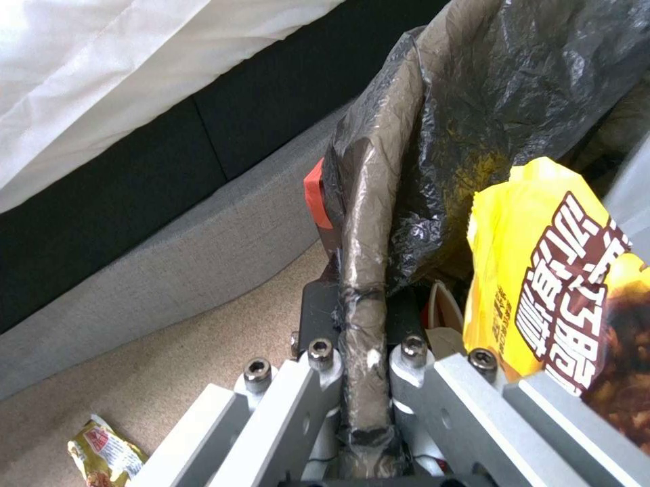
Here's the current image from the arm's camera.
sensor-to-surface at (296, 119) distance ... 0.48 m
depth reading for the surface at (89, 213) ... 0.41 m
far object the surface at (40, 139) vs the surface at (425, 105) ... the surface at (40, 139)
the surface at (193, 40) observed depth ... 0.30 m
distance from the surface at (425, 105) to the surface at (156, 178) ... 0.40 m
